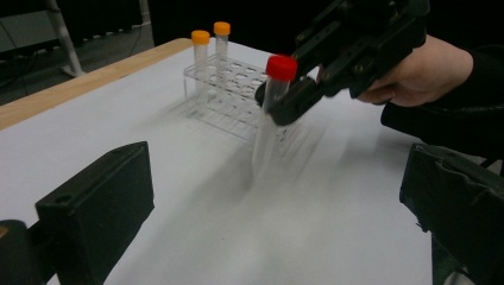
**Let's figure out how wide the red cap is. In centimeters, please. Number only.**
2.0

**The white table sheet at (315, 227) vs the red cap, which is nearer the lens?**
red cap

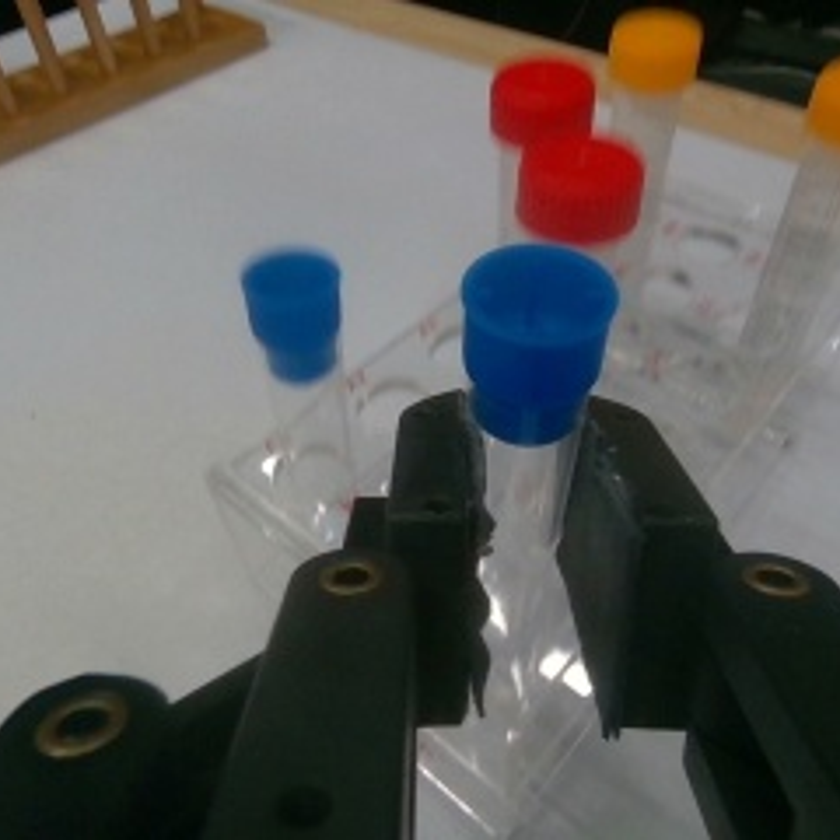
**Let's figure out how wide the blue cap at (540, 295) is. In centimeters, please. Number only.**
1.2

